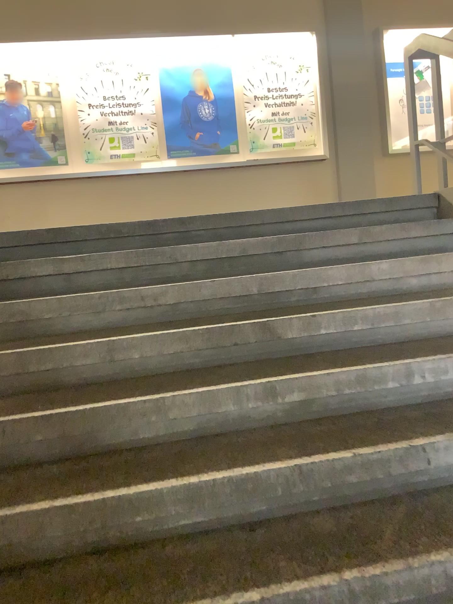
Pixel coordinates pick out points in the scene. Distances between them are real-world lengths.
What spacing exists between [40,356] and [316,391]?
101 centimetres

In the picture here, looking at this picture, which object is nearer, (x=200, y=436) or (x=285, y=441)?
(x=285, y=441)

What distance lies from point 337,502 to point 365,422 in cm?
30

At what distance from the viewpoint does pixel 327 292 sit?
7.41ft

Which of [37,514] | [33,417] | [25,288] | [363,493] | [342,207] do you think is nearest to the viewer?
[37,514]

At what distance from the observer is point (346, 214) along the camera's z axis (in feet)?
9.14

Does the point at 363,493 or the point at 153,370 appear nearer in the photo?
the point at 363,493

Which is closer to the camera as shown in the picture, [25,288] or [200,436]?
[200,436]

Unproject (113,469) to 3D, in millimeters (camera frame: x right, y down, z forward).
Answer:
(-327, 508, 1465)

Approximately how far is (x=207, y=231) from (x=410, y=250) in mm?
1060

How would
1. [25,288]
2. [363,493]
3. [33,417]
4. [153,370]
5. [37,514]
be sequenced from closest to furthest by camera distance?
[37,514], [363,493], [33,417], [153,370], [25,288]

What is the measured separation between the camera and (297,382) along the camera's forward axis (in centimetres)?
171

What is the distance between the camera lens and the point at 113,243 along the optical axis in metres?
2.65

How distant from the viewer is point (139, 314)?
214 cm

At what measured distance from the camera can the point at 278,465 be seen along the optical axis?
4.62ft

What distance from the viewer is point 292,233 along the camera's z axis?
2.66 meters

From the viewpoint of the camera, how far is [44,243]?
8.57 feet

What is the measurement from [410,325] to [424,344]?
12 centimetres

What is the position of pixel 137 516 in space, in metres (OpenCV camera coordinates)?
(-0.24, 0.60, 1.37)

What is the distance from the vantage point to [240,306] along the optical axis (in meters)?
2.20

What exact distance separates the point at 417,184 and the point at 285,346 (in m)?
1.66

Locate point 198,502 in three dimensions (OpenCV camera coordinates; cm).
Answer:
(-8, 57, 138)

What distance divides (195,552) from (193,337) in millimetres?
821
